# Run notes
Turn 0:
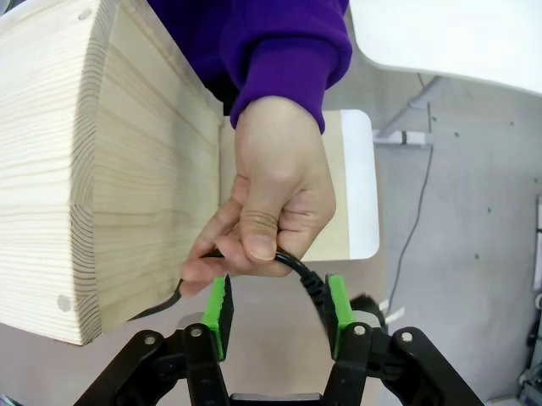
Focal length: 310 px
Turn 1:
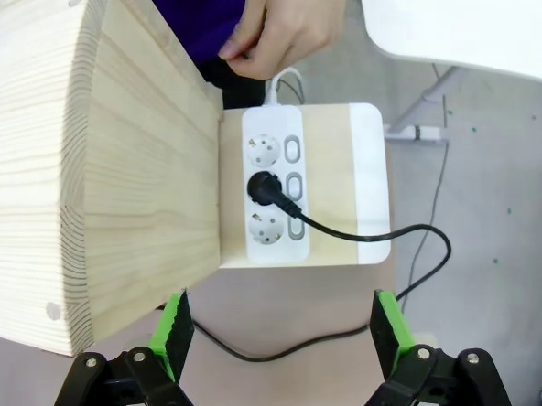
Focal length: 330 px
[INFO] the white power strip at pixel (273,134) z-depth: 14.4 inches.
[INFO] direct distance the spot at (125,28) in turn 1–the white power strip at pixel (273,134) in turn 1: 8.9 inches.
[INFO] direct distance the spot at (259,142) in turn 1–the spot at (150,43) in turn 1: 7.7 inches.
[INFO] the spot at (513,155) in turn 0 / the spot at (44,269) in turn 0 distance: 74.0 inches.
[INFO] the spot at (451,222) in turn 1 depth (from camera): 51.1 inches.
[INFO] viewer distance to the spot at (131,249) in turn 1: 6.9 inches.
